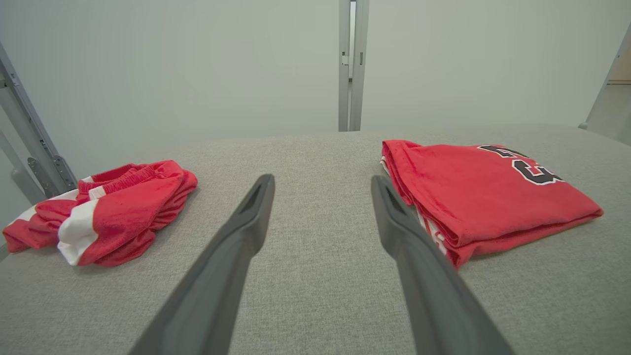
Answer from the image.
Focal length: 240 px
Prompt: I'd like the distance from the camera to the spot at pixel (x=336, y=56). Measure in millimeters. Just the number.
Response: 736

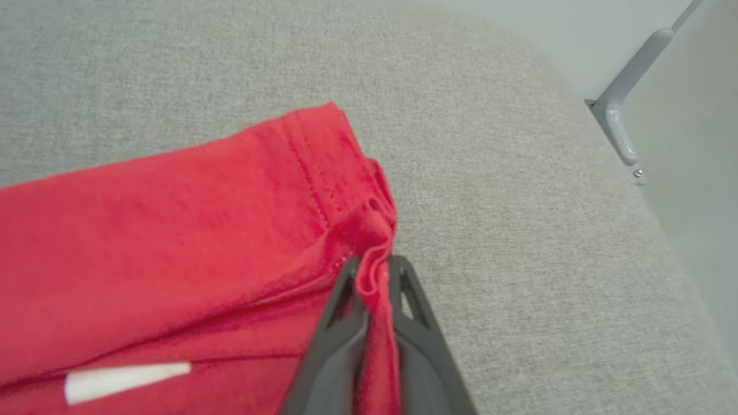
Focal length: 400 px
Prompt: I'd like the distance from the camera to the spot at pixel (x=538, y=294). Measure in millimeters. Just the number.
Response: 179

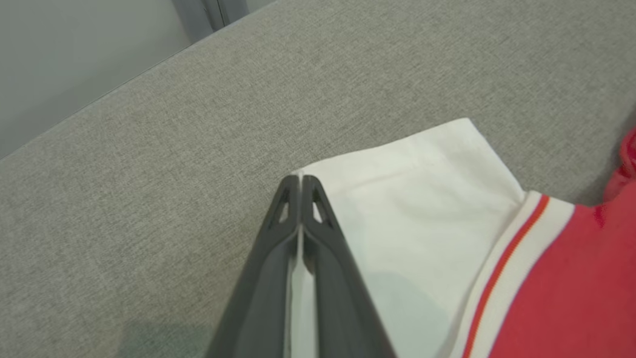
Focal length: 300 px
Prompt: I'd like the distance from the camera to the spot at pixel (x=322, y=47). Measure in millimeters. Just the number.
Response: 192

